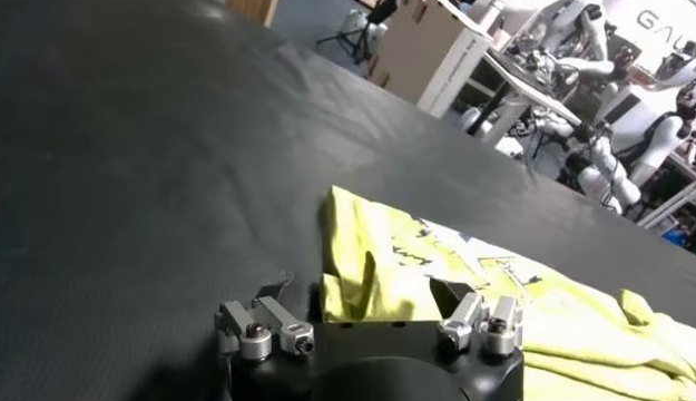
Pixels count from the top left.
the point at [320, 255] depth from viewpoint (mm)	408
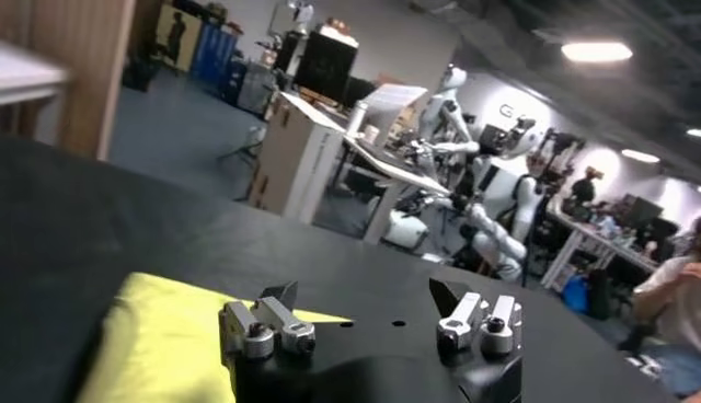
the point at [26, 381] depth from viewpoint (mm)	222
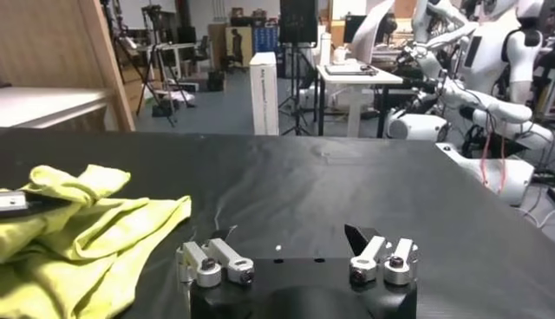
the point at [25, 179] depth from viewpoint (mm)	523
